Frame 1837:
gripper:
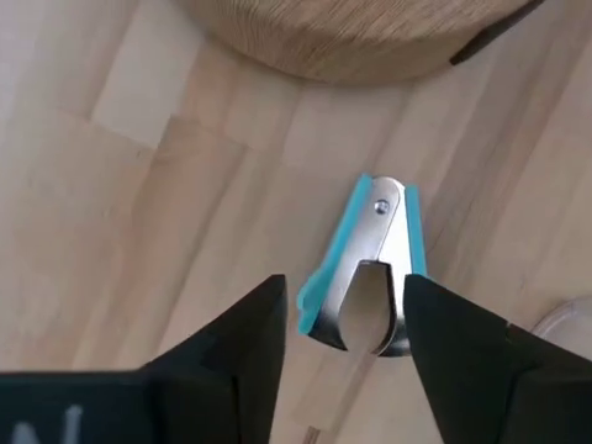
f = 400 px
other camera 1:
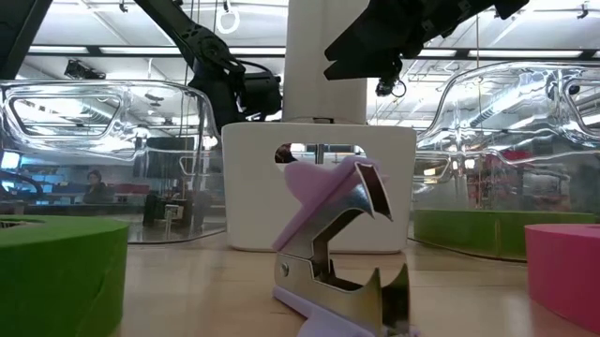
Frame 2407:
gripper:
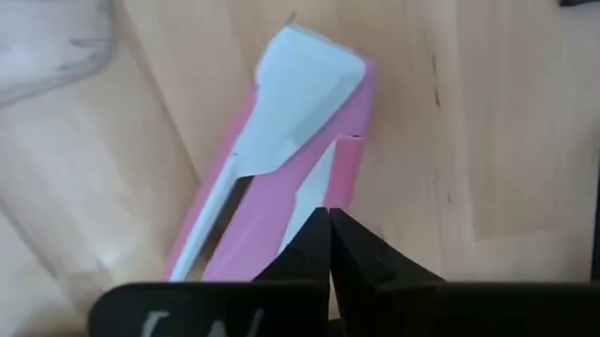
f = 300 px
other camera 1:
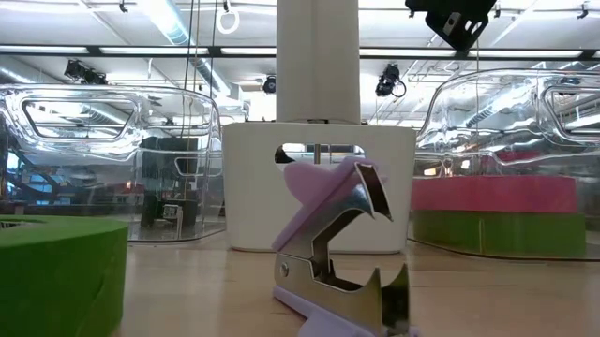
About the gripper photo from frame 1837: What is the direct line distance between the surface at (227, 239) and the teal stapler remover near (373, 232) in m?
0.050 m
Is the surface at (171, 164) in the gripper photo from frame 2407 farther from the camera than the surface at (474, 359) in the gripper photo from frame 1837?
yep
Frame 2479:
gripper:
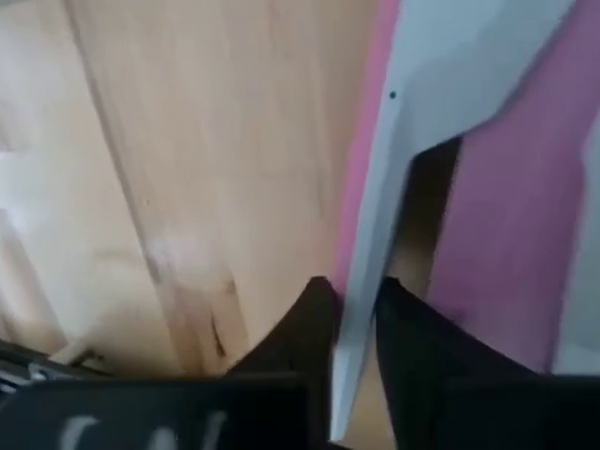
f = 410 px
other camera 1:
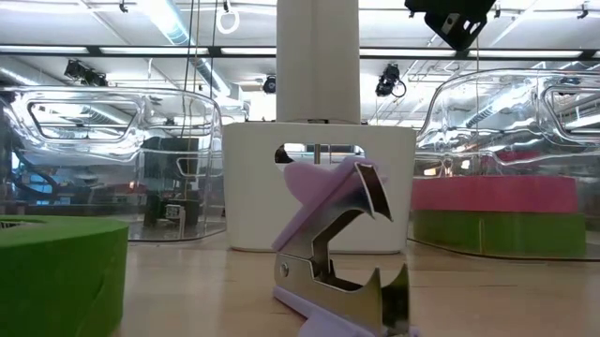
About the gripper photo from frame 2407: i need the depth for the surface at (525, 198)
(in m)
0.173 m
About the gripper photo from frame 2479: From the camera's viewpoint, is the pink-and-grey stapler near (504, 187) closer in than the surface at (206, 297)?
yep
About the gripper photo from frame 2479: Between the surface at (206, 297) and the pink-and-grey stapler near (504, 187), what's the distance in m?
0.122 m
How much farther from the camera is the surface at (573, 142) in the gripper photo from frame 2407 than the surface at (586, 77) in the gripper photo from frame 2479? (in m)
0.071 m
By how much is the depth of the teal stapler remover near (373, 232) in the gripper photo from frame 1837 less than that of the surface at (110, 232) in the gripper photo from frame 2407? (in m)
0.075 m
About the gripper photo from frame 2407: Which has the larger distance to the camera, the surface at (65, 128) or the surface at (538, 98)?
the surface at (65, 128)
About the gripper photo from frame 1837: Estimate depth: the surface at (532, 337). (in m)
0.068 m
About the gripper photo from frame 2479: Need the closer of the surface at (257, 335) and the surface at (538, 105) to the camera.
the surface at (538, 105)
